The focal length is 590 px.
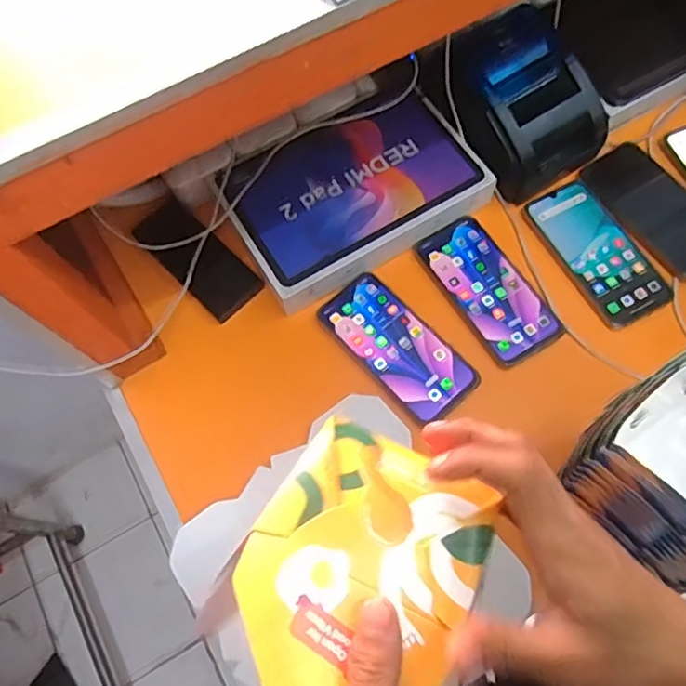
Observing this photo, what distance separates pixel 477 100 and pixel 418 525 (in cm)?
52.0

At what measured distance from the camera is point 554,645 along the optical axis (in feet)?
0.751

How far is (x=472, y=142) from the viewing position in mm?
650

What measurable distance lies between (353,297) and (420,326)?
78 mm

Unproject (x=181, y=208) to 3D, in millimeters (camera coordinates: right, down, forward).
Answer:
(-190, -158, 693)

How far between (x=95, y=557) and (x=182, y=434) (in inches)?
41.77

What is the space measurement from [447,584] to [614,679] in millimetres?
70

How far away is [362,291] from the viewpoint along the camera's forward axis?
628 millimetres

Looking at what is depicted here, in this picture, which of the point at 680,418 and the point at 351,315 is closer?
the point at 680,418

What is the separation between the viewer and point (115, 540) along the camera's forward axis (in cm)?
148.4

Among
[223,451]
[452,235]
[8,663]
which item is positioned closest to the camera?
[223,451]

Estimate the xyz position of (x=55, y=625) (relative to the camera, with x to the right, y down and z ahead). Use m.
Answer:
(-0.682, 0.669, 1.394)

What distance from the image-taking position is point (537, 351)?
0.600 meters

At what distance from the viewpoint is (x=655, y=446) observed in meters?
0.415

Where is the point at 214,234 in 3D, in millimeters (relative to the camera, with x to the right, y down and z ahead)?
(-140, -118, 639)

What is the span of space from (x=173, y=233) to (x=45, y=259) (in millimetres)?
236

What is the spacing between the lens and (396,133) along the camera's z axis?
663mm

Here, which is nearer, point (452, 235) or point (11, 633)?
point (452, 235)

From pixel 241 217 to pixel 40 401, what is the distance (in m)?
0.864

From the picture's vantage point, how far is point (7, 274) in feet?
1.371

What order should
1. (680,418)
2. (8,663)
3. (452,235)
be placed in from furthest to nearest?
(8,663), (452,235), (680,418)

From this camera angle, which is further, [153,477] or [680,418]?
[153,477]

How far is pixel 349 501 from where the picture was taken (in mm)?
260
